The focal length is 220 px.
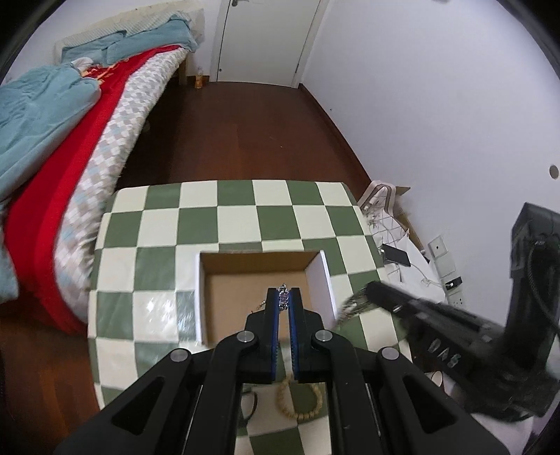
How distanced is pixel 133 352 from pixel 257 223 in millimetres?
319

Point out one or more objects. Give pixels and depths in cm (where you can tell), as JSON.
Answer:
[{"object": "white door", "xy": [266, 39]}, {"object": "checkered table", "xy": [158, 245], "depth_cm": 33.1}, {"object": "wooden bead bracelet", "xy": [299, 403]}, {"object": "blurred silver chain", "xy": [352, 305]}, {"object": "black band", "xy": [250, 406]}, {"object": "small studded pendant", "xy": [284, 298]}]

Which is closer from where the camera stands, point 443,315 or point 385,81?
point 443,315

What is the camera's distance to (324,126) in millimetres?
1595

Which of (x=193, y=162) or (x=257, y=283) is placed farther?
(x=193, y=162)

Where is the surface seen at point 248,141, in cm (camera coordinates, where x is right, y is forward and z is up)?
(-21.0, 124.3, 60.2)

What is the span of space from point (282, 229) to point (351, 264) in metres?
0.15

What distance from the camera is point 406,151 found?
2.934ft

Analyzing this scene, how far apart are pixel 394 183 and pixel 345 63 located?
1053mm

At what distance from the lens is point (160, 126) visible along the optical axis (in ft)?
3.79

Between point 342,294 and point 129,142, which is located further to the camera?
point 129,142

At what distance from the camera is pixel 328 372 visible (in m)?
0.06

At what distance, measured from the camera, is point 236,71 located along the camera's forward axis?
164.6 centimetres

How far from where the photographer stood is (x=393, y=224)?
88.6cm

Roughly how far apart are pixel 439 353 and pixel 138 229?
436mm

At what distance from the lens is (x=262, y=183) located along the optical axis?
458mm

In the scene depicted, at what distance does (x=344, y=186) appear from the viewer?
525 mm

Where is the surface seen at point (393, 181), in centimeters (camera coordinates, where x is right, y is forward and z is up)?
(60.5, 102.5, 30.6)
